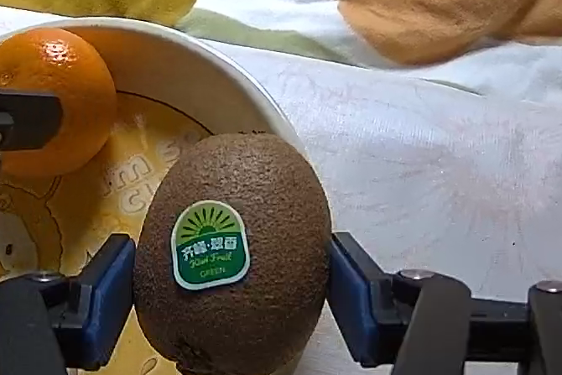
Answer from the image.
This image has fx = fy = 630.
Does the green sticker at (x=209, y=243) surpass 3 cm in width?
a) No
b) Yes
a
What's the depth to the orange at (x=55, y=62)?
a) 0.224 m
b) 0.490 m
a
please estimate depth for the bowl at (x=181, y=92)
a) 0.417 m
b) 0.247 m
b
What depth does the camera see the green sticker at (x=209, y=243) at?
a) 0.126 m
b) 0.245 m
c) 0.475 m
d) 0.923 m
a
